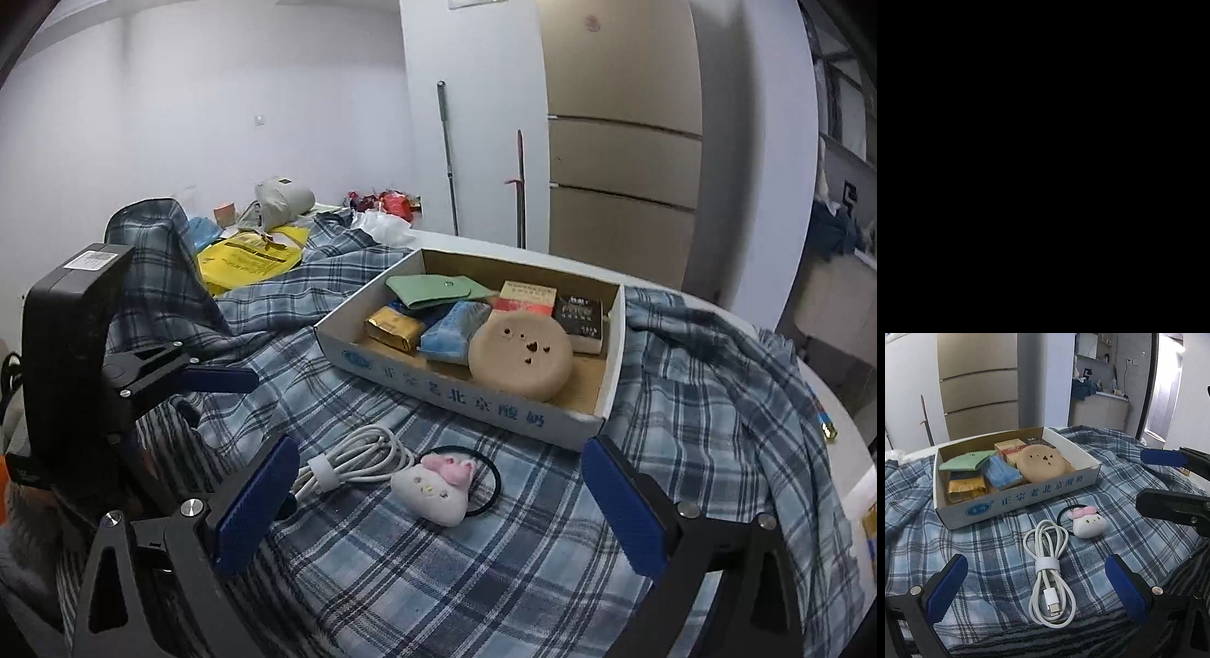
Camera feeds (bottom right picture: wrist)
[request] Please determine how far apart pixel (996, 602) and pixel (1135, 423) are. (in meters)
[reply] roughly 2.211m
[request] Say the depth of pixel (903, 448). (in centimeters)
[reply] roughly 113.7cm
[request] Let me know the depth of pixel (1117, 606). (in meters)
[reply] roughly 0.123m
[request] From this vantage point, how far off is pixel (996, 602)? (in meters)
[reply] roughly 0.118m
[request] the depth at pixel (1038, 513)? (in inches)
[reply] roughly 8.5in
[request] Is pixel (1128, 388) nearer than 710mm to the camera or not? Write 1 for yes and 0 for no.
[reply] 0
